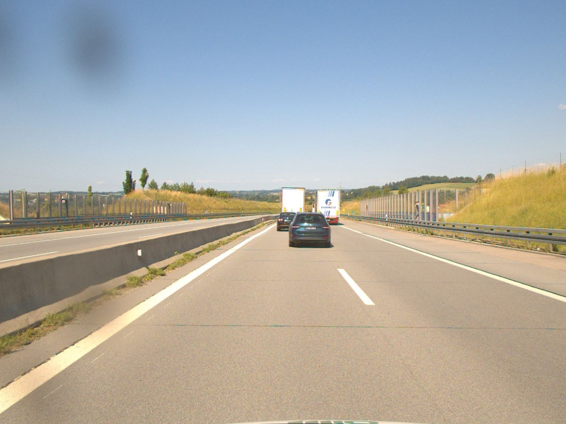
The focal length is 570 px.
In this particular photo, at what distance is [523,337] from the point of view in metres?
6.99

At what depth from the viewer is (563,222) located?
25487 millimetres

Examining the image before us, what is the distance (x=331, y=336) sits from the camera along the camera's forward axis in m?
7.02

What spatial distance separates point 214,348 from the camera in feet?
21.0

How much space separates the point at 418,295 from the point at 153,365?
19.8 ft

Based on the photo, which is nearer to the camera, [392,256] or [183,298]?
[183,298]

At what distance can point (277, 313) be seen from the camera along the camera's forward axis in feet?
27.9

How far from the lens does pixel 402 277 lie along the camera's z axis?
1324cm

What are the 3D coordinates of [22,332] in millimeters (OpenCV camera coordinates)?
(-3098, 1370, 6920)

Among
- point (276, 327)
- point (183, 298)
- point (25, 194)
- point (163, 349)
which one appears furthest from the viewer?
point (25, 194)

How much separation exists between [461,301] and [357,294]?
1.83 m

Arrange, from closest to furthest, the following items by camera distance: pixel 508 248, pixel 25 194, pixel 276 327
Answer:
pixel 276 327
pixel 508 248
pixel 25 194

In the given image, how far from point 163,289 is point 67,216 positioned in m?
40.7

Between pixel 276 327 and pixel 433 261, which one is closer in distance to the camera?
pixel 276 327

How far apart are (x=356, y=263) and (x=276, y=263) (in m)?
2.36

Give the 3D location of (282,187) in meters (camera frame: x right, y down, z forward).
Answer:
(-0.05, -2.58, 63.10)

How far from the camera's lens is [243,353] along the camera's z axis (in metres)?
6.23

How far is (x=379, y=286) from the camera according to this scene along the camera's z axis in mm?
11771

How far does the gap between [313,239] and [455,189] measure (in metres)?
26.4

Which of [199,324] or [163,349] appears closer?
[163,349]

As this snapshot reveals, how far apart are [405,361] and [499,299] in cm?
486

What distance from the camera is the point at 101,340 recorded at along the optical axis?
22.3 feet

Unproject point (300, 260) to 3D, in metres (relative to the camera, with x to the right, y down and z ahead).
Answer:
(0.54, 1.43, 17.50)
